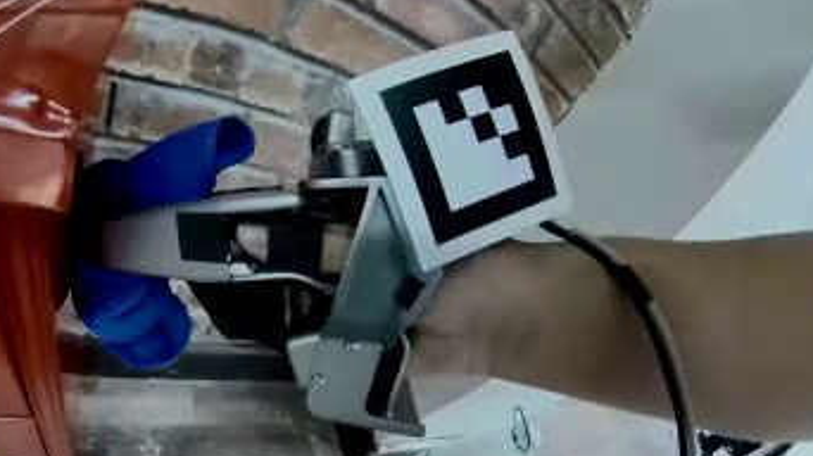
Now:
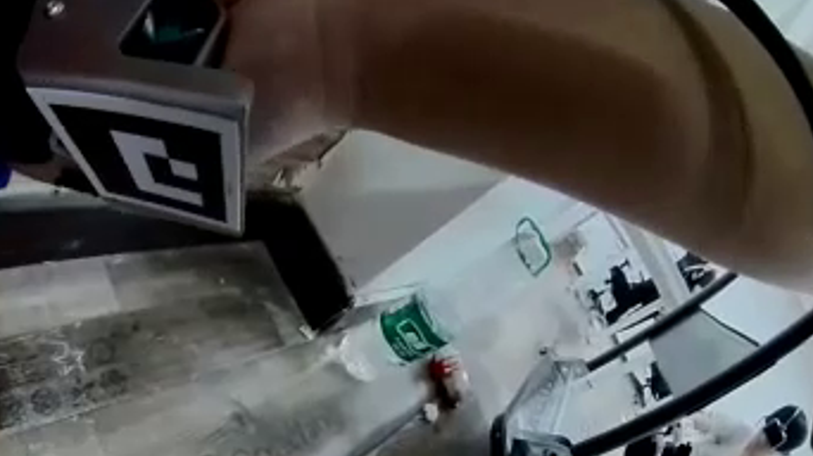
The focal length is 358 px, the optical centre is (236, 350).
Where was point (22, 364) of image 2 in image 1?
[119, 446]
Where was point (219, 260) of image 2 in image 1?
[279, 395]
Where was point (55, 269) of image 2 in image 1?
[156, 384]
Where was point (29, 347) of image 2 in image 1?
[126, 436]
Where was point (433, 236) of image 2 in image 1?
[444, 408]
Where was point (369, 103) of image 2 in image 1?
moved
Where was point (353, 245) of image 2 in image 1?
hidden
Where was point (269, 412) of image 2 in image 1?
out of view
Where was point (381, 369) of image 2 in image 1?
out of view
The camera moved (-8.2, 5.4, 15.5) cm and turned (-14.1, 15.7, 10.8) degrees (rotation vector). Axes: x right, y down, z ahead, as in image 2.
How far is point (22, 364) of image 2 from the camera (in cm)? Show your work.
Match in image 1: (119, 446)
Lens distortion: too large to triangulate
Depth: about 34.5 cm
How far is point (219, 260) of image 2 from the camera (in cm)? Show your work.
Match in image 1: (279, 395)
Lens distortion: small
With the camera's turn undone = (279, 395) rotated by (14.1, -15.7, -10.8) degrees = (180, 307)
Disparity in y = 307 - 260 = 47 px
Pixels from centre = 307 - 350 = -43 px
Depth = (focal length * move down - pixels from centre * move ahead) / disparity = (358 * 5.4 - (-43) * 15.5) / 47 = (1933.2 - (-666.5)) / 47 = 2599.7 / 47 = 55.3 cm
